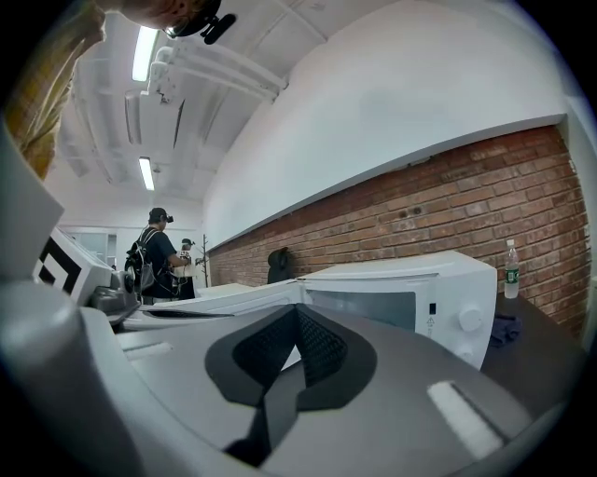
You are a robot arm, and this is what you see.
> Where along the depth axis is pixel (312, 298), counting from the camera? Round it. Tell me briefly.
Estimated at 0.42m.
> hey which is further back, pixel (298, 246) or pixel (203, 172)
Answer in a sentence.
That would be pixel (203, 172).
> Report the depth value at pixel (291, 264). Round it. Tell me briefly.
Close to 1.15m.
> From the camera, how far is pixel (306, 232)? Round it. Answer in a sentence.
The camera is 1.04m from pixel (306, 232).
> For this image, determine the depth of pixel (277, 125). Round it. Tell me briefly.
Somewhere near 1.11m.
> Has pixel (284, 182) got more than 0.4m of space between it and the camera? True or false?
true
